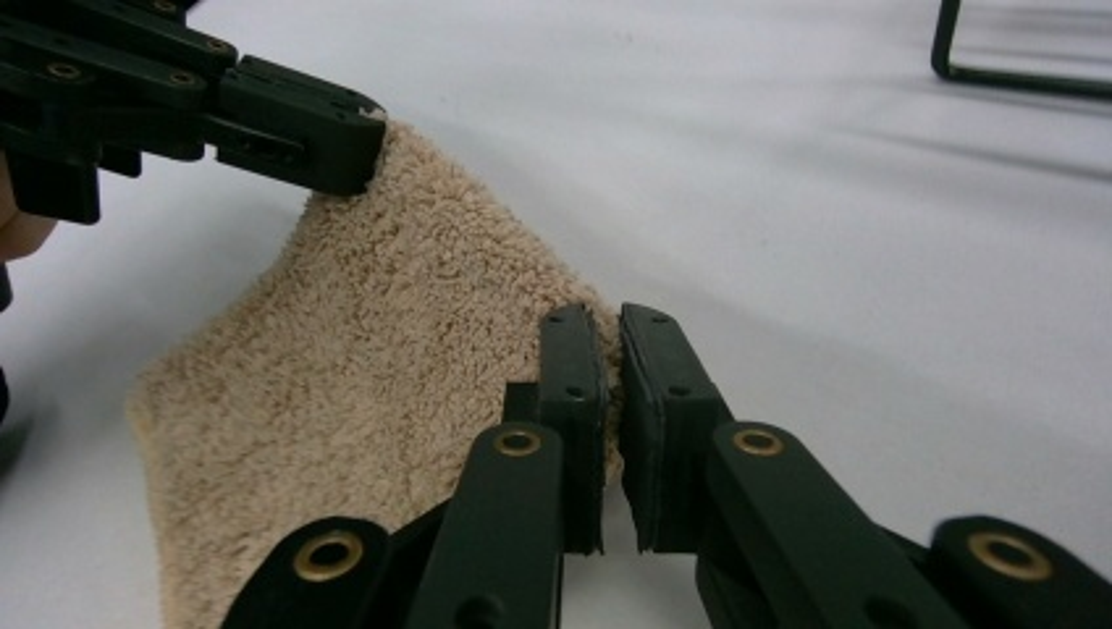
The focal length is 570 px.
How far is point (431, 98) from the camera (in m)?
0.243
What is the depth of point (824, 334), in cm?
13.2
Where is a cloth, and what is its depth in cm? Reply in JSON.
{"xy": [310, 412], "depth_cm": 14.9}
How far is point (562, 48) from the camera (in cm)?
22.9
